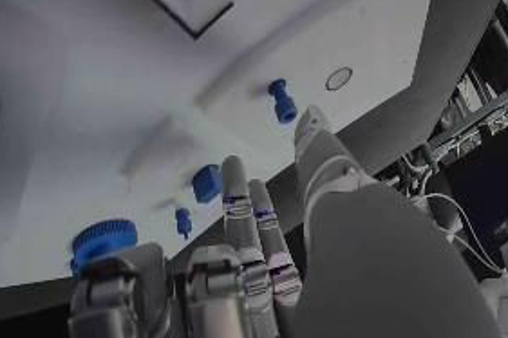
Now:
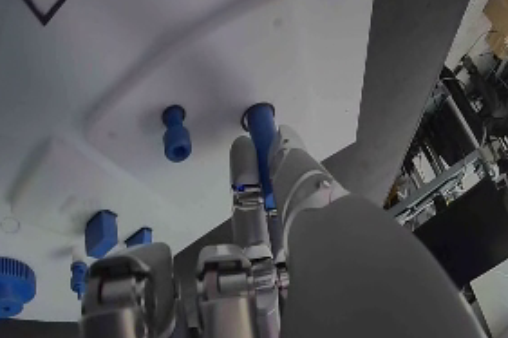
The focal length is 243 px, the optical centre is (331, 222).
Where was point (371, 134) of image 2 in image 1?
[424, 77]
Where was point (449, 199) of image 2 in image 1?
[494, 129]
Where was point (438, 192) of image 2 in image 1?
[484, 121]
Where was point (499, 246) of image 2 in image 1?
out of view
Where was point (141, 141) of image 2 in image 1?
[251, 110]
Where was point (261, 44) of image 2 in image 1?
[347, 25]
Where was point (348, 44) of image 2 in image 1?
[412, 14]
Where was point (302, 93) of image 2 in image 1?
[374, 55]
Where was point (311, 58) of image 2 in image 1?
[383, 29]
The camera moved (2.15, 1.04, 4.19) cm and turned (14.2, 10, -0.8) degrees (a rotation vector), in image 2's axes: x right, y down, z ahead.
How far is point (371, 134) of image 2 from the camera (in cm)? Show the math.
Same point in image 1: (424, 77)
Lens distortion: too large to triangulate
Estimated depth ≈ 26.8 cm
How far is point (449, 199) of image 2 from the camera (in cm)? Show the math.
Same point in image 1: (494, 129)
Lens distortion: too large to triangulate
Estimated depth ≈ 135.1 cm
